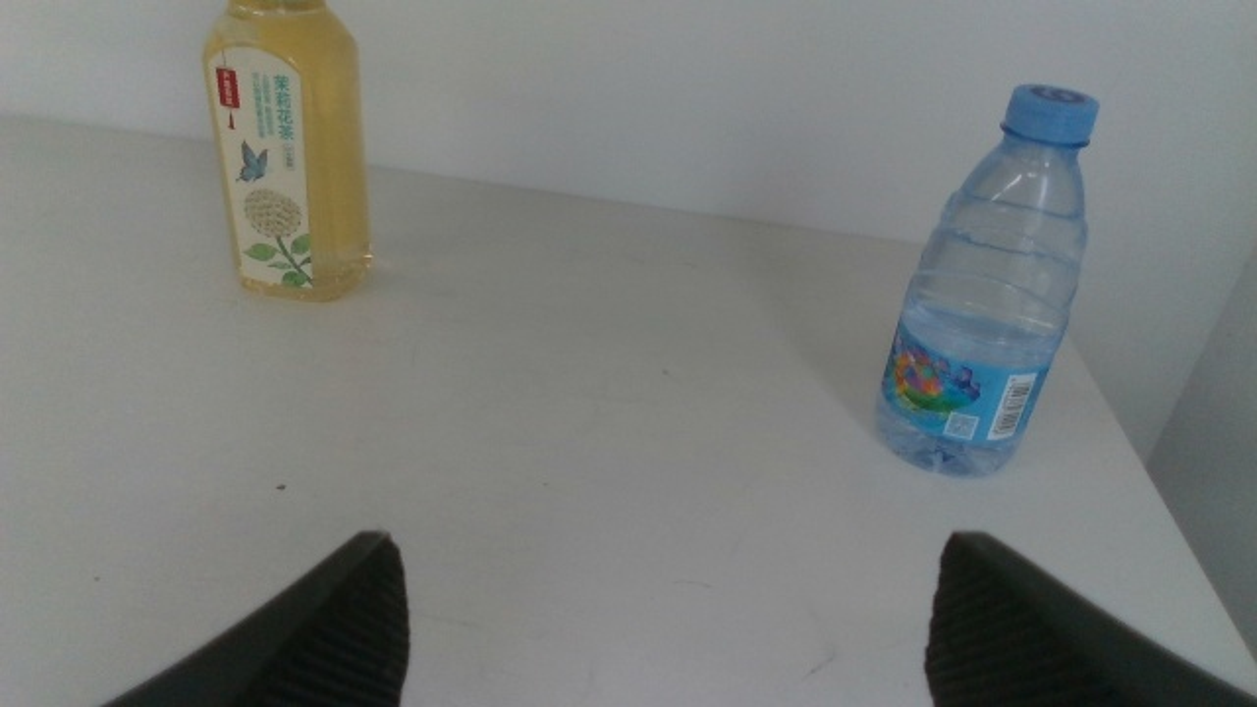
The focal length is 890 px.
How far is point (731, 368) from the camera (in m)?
0.47
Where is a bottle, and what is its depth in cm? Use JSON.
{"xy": [992, 285], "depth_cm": 35.7}
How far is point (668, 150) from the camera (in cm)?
61.7
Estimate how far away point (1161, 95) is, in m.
0.55
